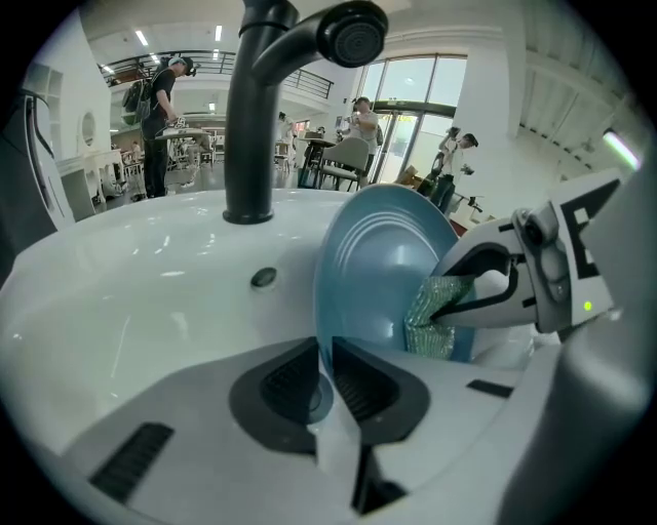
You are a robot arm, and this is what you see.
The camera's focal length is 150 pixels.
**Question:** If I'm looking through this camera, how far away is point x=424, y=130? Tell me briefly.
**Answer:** 268.2 cm from the camera.

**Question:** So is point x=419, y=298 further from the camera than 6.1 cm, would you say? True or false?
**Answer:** True.

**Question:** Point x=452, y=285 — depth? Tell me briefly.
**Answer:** Depth: 11.6 cm.

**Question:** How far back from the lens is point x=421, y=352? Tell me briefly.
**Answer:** Maybe 12.2 cm.

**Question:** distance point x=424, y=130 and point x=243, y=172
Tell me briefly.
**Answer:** About 470.7 cm.

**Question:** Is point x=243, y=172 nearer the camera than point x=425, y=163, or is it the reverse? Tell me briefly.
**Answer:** Closer: point x=243, y=172

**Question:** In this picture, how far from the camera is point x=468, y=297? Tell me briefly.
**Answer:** Its depth is about 11.5 cm.

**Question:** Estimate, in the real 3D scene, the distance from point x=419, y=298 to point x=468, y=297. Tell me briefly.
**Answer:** They're about 5.5 cm apart.

